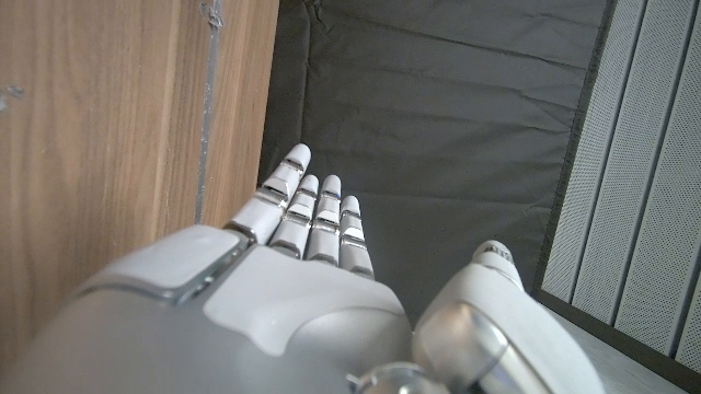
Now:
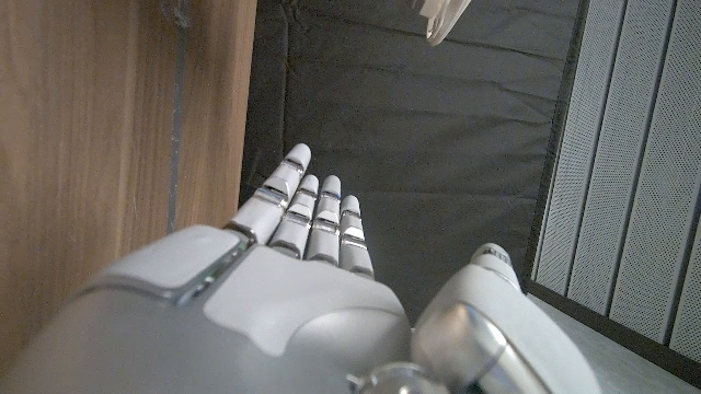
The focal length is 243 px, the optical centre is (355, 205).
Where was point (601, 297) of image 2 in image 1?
[608, 305]
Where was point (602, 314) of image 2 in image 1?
[608, 323]
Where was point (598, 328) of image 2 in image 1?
[604, 338]
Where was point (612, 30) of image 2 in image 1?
[629, 37]
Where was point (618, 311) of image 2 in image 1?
[624, 320]
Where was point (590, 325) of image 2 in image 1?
[596, 334]
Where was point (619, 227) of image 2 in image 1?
[628, 237]
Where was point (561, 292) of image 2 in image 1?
[566, 300]
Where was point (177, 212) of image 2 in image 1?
[203, 214]
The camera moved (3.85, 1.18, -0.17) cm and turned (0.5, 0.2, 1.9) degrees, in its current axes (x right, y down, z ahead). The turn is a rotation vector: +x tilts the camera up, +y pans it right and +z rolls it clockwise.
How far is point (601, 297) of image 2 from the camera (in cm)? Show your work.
In image 1: (608, 305)
Lens distortion: small, but non-square pixels can throw off triangulation
Estimated depth ~ 111.2 cm
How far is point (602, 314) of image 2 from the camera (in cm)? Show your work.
In image 1: (608, 323)
Lens distortion: small, but non-square pixels can throw off triangulation
Estimated depth ~ 109.9 cm
